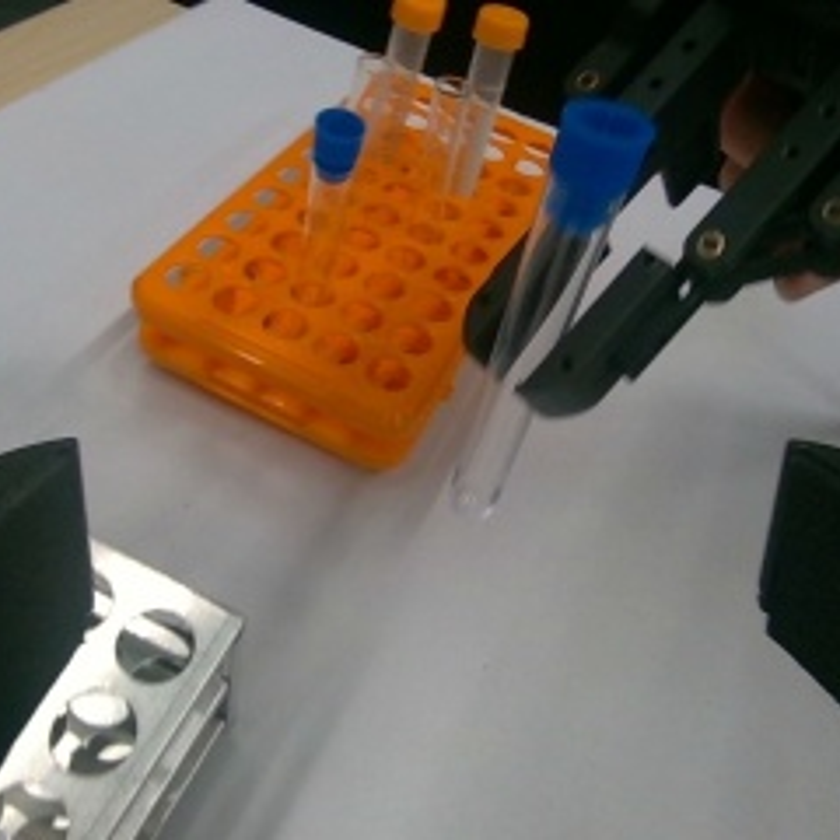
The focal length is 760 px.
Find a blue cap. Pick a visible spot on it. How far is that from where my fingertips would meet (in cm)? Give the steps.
Where the fingertips would meet: at (422, 470), depth ≈ 11.4 cm
Blue cap: at (607, 131), depth ≈ 13.4 cm
Ahead = object depth - fingertip depth = 13.4 - 11.4 = 2.0 cm
Right of the fingertips ≈ 3.5 cm
Down from the fingertips ≈ -5.9 cm
Straight-line distance = √(ahead² + right² + down²) = √(2.0² + 3.5² + (-5.9)²) = 7.1 cm
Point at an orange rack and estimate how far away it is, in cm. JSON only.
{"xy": [334, 351], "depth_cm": 29.6}
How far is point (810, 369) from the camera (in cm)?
40.5
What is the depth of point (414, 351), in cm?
31.0
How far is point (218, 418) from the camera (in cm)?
32.1
